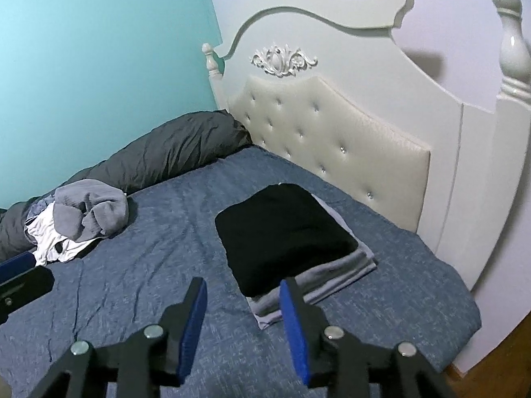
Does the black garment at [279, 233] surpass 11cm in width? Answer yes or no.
Yes
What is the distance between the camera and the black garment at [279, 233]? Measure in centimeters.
47.6cm
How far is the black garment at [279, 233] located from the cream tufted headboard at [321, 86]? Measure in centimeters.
41.6cm
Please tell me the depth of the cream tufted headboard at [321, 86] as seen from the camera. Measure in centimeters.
57.2cm
